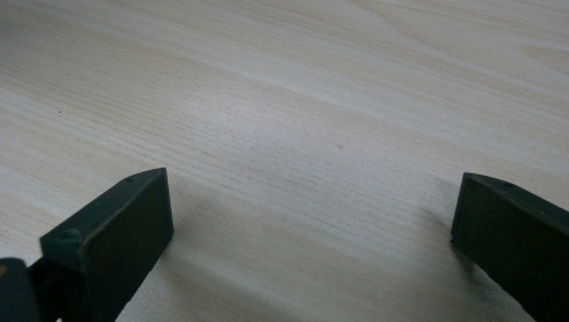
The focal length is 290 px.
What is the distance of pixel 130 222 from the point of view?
0.239 feet

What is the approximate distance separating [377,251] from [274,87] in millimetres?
84

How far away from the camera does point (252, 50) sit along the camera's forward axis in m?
0.149

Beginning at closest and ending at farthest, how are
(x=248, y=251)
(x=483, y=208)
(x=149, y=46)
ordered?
(x=483, y=208), (x=248, y=251), (x=149, y=46)

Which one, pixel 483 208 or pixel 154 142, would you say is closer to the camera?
pixel 483 208

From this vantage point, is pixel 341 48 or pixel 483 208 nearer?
pixel 483 208

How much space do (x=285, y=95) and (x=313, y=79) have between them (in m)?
0.017

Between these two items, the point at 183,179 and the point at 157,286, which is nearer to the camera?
the point at 157,286

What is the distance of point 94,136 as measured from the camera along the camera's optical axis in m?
0.125

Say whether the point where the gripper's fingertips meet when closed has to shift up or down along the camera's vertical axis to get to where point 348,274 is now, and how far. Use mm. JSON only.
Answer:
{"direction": "down", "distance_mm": 33}

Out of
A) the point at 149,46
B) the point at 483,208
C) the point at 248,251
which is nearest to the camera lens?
the point at 483,208

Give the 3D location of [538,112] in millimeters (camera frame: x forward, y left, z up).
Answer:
(133, -117, 22)

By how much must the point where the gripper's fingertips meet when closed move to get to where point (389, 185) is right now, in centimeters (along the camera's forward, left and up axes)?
(0.4, -3.4, -0.4)

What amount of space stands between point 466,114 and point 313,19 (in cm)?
9.2

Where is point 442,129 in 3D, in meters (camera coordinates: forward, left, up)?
(0.129, -0.070, 0.014)

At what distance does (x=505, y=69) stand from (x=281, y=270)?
14.6 centimetres

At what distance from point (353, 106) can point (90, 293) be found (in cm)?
11.5

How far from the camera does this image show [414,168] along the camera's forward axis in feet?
0.394

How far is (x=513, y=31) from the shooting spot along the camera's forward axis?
157mm

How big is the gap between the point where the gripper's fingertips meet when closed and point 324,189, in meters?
0.009

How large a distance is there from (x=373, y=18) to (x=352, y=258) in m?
0.129

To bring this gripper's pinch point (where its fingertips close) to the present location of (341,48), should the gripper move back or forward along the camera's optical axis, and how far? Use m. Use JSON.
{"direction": "forward", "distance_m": 0.037}

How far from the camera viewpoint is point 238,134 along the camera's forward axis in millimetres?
126

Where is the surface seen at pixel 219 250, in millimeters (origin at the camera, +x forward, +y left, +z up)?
(105, 23, -32)

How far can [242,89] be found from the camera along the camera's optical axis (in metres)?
0.137

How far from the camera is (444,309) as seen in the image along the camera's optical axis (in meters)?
0.097

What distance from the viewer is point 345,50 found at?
149mm
